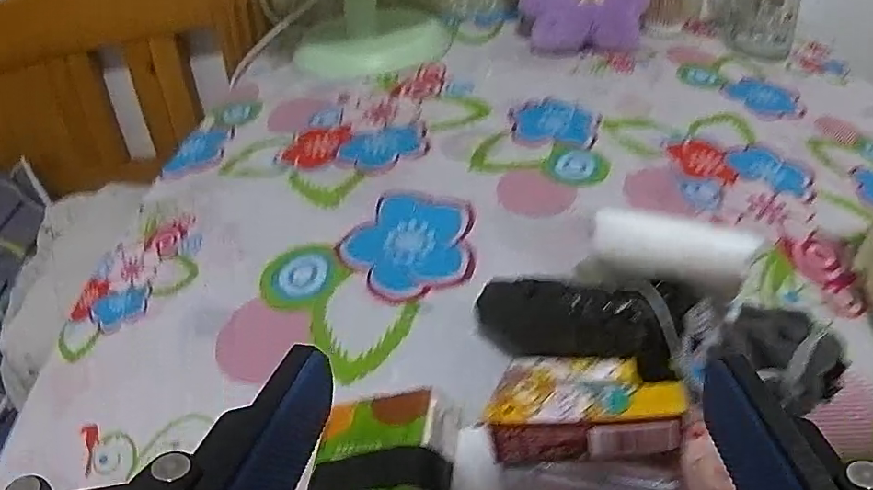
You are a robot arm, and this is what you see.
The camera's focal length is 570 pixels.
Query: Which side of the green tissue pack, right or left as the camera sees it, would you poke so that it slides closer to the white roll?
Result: Left
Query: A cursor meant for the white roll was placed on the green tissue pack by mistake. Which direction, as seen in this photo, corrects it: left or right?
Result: Right
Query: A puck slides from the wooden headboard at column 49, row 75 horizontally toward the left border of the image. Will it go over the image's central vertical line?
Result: No
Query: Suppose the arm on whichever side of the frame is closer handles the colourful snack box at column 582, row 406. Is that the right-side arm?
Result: Yes
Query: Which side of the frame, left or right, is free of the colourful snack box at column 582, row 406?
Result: Left
